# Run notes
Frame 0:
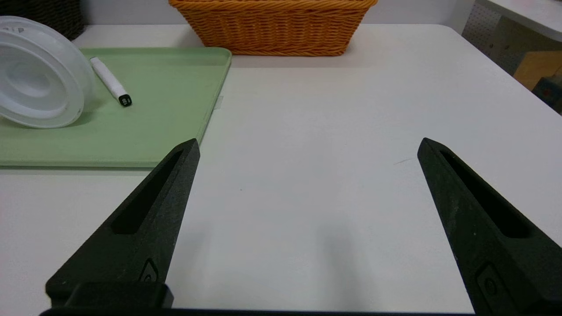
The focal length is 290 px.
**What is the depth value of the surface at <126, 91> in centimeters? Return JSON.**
{"value_cm": 36.7}

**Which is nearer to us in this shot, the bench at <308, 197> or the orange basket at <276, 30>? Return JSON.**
{"value": "bench"}

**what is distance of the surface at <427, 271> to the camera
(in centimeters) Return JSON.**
{"value_cm": 18.8}

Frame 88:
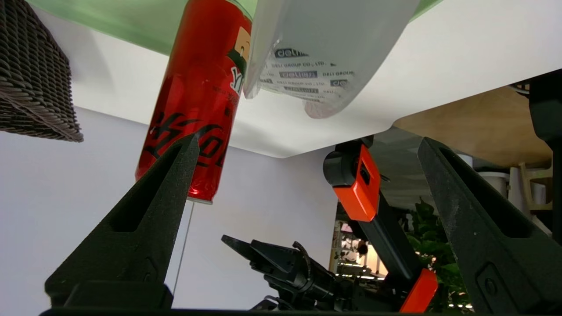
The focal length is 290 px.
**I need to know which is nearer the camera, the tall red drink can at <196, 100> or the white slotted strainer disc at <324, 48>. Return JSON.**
{"value": "white slotted strainer disc"}

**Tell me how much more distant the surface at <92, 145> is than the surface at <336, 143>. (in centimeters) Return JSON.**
{"value_cm": 9.1}

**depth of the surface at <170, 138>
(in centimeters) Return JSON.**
{"value_cm": 18.0}

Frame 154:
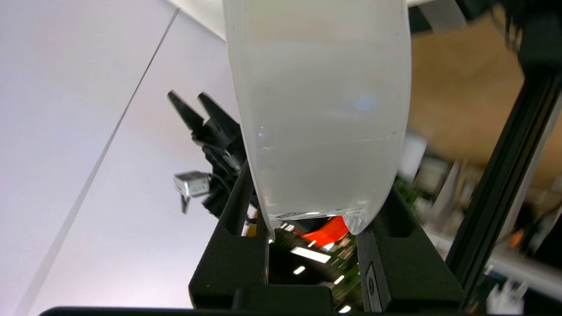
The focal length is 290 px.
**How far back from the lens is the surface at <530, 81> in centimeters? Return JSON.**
{"value_cm": 30.2}

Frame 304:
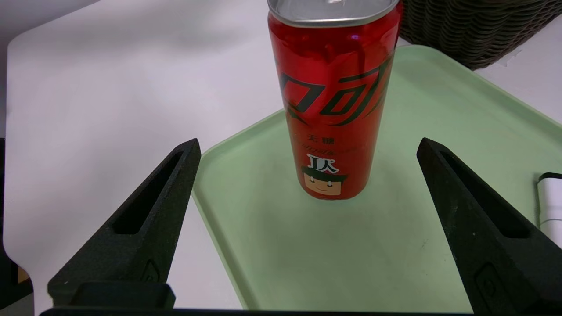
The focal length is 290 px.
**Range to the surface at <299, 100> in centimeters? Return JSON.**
{"value_cm": 13.6}

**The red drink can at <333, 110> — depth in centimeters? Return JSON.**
{"value_cm": 13.3}

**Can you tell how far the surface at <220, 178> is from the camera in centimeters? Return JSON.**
{"value_cm": 25.1}

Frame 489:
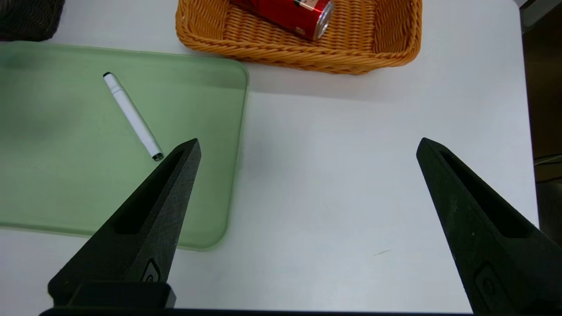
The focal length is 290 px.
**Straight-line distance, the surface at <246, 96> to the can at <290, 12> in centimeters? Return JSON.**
{"value_cm": 12.8}

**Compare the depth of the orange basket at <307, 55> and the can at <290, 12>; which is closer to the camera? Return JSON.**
{"value": "orange basket"}

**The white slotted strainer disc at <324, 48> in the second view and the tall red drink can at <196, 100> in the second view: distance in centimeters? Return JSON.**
{"value_cm": 12.2}

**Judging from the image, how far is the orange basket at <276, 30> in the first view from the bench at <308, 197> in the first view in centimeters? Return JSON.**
{"value_cm": 28.5}

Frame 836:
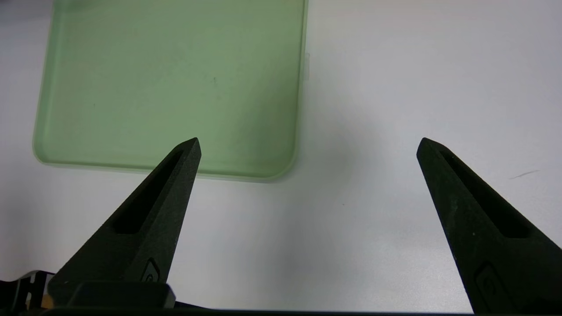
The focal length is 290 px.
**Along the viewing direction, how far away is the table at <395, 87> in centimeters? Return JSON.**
{"value_cm": 27.9}

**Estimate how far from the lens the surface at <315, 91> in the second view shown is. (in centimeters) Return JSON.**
{"value_cm": 10.5}

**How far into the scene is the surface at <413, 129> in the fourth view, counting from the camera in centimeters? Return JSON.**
{"value_cm": 24.8}

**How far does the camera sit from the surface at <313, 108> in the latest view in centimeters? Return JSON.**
{"value_cm": 30.0}

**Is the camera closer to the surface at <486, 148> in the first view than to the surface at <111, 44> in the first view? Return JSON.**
{"value": true}

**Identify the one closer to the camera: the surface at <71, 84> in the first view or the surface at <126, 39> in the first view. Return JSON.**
{"value": "surface at <71, 84> in the first view"}

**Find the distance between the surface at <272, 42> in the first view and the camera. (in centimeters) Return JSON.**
{"value_cm": 43.2}

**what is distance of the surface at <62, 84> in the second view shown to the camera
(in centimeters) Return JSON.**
{"value_cm": 34.6}

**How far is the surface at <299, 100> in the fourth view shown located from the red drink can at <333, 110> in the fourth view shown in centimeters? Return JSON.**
{"value_cm": 1.7}

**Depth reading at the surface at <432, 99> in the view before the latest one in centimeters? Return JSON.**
{"value_cm": 41.2}

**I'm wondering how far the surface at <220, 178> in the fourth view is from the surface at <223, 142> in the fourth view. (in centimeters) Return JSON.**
{"value_cm": 3.5}

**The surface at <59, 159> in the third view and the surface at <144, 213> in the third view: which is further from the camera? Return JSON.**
{"value": "surface at <144, 213> in the third view"}

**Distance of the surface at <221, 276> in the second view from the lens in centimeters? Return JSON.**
{"value_cm": 71.0}

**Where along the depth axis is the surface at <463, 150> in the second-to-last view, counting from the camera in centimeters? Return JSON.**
{"value_cm": 39.4}

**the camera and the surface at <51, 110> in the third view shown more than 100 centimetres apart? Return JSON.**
{"value": false}

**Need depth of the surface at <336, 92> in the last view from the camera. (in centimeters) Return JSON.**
{"value_cm": 29.5}

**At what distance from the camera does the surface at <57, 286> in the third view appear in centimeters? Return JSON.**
{"value_cm": 61.9}

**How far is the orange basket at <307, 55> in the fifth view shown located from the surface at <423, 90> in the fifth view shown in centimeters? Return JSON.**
{"value_cm": 19.8}

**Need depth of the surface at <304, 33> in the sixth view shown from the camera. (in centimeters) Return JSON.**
{"value_cm": 31.1}

